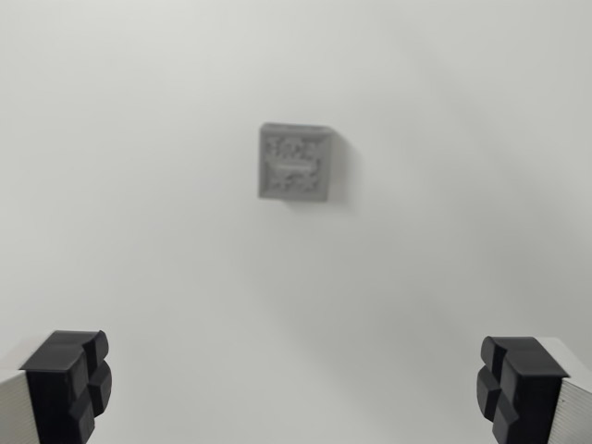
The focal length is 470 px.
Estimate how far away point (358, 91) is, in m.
0.387
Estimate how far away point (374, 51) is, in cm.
37.8
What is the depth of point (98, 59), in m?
0.378
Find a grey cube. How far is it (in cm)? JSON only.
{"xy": [294, 152], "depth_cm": 35.2}
